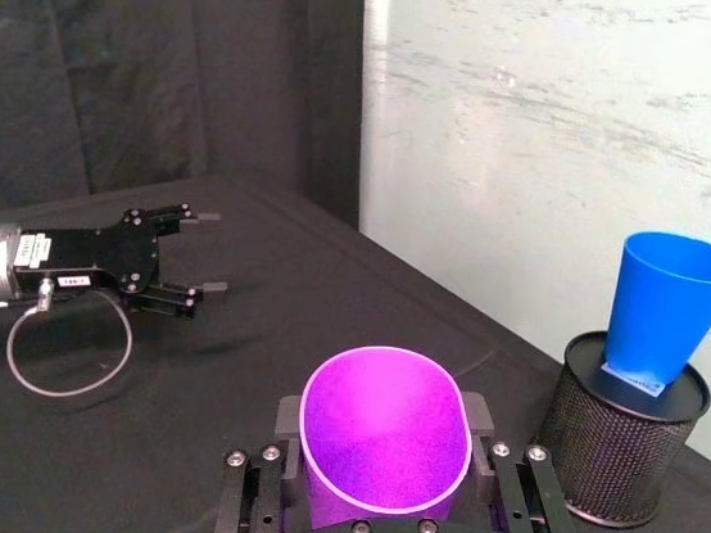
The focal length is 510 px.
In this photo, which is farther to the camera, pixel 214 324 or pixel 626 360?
pixel 214 324

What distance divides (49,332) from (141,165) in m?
0.41

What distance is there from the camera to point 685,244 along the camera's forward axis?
12.58 inches

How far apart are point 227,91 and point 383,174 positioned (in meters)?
0.39

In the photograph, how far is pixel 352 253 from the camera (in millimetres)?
647

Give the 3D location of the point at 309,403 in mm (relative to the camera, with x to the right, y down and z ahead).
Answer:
(-14, 42, 157)

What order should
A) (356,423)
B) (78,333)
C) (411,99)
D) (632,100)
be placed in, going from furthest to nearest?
(411,99) → (632,100) → (78,333) → (356,423)

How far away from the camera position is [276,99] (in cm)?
86.5

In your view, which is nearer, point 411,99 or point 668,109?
point 668,109

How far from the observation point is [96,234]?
389mm

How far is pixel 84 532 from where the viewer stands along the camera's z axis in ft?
1.03

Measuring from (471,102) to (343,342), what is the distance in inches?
20.66

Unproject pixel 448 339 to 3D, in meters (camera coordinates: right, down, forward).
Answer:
(0.092, 0.072, 0.504)

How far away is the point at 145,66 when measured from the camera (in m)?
0.75

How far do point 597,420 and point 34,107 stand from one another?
2.487 ft

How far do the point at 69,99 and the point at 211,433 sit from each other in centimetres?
56.3

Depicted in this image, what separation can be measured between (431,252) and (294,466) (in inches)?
35.38

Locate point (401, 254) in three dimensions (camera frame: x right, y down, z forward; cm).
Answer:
(9.9, -2.6, 110.9)

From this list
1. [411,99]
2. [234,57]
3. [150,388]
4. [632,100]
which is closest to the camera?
[150,388]

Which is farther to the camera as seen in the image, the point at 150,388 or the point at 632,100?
the point at 632,100

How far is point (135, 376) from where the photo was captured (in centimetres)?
43.2

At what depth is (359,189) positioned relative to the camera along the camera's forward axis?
3.847 ft

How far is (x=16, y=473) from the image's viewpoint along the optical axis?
1.134 feet
